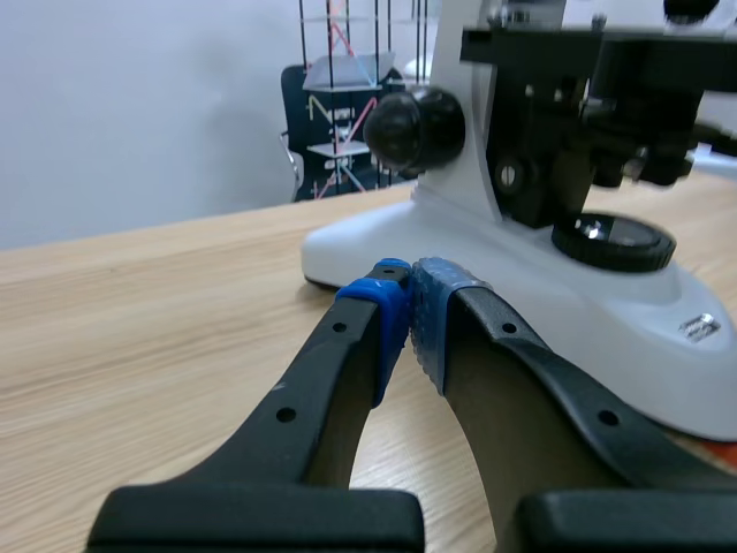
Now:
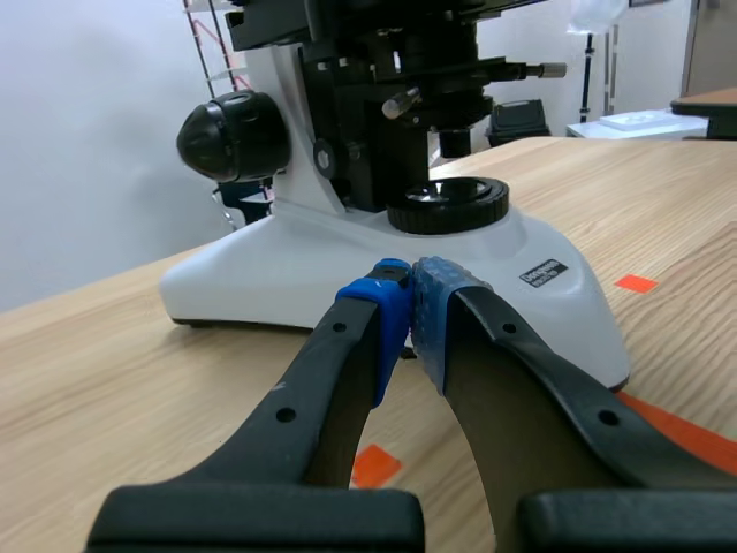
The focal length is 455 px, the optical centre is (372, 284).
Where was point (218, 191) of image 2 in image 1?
[286, 134]
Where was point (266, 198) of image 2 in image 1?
[335, 152]
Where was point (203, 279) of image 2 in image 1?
[351, 250]
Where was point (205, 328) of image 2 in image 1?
[332, 292]
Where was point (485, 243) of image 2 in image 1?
[645, 288]
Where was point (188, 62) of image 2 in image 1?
out of view
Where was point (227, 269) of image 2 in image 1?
[377, 246]
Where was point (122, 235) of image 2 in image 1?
[189, 159]
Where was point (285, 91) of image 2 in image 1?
[473, 100]
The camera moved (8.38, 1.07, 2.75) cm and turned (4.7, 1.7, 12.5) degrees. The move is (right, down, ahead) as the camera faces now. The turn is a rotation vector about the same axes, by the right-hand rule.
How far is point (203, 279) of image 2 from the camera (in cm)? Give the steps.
Match in image 1: (351, 250)
Lens distortion: small
With the camera's turn undone = (351, 250) rotated by (-4.7, -1.7, -12.5) degrees = (335, 294)
Shift in x = 335 - 203 = 132 px
Pixels from centre = 335 - 372 = -37 px
Depth = (focal length × move right - pixels from centre × move ahead) / shift = (455 × 8.38 - (-37) × 2.75) / 132 = (3812.9 - (-101.75)) / 132 = 3914.65 / 132 = 29.7 cm
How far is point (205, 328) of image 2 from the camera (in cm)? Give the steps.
Match in image 1: (332, 292)
Lens distortion: small
With the camera's turn undone = (332, 292) rotated by (-4.7, -1.7, -12.5) degrees = (325, 339)
Shift in x = 325 - 205 = 120 px
Pixels from centre = 325 - 372 = -47 px
Depth = (focal length × move right - pixels from centre × move ahead) / shift = (455 × 8.38 - (-47) × 2.75) / 120 = (3812.9 - (-129.25)) / 120 = 3942.15 / 120 = 32.9 cm
